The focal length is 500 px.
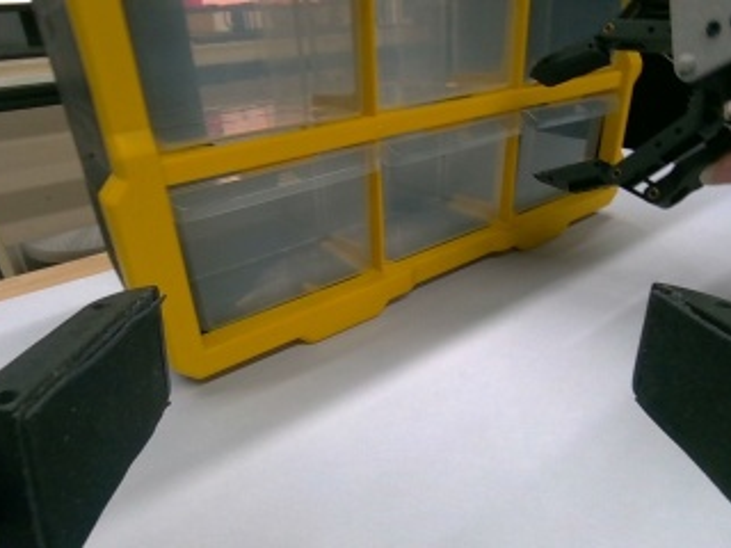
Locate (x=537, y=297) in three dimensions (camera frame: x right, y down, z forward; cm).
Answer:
(11.1, 1.6, 32.6)

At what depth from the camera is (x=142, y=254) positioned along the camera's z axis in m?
0.211

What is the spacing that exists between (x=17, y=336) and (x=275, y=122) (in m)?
0.220

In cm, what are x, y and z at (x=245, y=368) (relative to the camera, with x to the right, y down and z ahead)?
(-6.6, 5.2, 27.1)

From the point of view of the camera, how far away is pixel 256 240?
0.850ft

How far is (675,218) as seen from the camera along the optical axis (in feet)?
1.416

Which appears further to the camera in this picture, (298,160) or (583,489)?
(298,160)

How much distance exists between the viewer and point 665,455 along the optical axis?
0.211m

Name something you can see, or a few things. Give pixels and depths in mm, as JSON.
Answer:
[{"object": "organizer", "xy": [250, 147], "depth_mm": 232}]

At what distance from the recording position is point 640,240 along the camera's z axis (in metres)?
0.396

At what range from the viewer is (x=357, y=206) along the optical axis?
29.0cm

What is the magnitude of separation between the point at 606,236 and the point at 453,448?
26.4 cm

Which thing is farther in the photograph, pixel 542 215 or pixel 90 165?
pixel 542 215

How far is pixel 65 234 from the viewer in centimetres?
123.9

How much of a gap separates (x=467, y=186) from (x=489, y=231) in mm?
42

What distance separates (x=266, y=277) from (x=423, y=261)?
0.110 m

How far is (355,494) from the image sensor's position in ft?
0.651

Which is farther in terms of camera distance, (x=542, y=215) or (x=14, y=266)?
(x=14, y=266)
